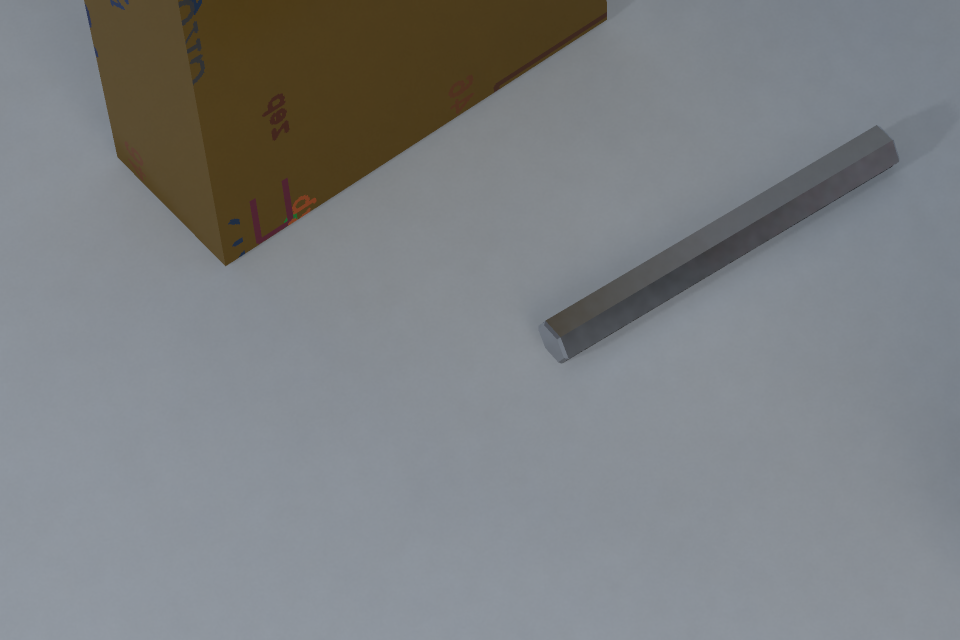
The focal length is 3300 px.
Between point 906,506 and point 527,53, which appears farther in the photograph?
point 527,53

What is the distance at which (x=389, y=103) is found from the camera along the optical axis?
63.2 centimetres

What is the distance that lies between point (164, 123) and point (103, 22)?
0.85 inches

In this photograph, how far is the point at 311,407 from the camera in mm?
611

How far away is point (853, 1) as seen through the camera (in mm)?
665

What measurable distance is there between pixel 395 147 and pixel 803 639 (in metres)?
0.133

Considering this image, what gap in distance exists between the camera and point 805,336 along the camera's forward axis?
2.018ft

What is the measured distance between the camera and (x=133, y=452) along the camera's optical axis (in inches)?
23.88

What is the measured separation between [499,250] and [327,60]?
51 millimetres

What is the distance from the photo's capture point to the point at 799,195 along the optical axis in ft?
2.050

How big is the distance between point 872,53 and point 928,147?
26 millimetres

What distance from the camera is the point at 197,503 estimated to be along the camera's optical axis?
59.9 centimetres

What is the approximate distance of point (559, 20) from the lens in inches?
25.70

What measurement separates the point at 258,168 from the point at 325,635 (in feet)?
0.304

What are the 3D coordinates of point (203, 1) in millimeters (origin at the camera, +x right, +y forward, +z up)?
(-48, 576, 56)

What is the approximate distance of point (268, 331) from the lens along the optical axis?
622 mm

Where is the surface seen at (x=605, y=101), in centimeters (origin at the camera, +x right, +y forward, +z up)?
(2.5, 65.2, 4.3)

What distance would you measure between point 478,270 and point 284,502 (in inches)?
2.47

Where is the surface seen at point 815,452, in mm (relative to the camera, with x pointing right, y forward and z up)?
(61, 599, -24)

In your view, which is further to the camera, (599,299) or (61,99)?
(61,99)
